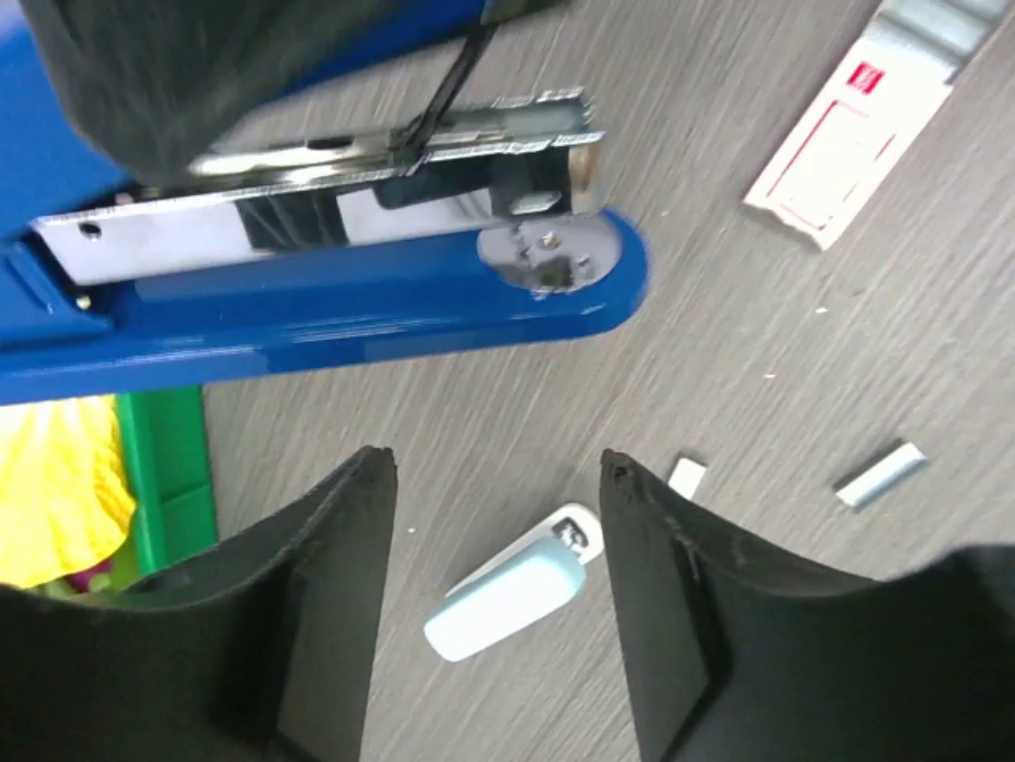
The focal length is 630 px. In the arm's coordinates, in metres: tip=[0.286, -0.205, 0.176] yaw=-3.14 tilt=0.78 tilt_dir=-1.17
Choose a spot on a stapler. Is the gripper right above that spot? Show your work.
Stapler: at (195, 292)
Spot straight below the gripper: (618, 368)
Error right in the image: about -0.035 m
Error up in the image: about 0.041 m
Image right, in the arm's axes = (cos(yaw), sin(yaw)) = (cos(-3.14), sin(-3.14)) = (-1.000, -0.002)
Image up, in the arm's axes = (-sin(yaw), cos(yaw)) = (0.002, -1.000)
Move = error right * image right + error up * image up = -0.035 * (-1.000, -0.002) + 0.041 * (0.002, -1.000) = (0.035, -0.041) m
Goal = tip + move = (0.286, -0.205) + (0.035, -0.041) = (0.321, -0.246) m
Length of the move = sqrt(0.035^2 + (-0.041)^2) = 0.054 m
Lined up (within 0.02 m)? 0.054 >= 0.02, so no
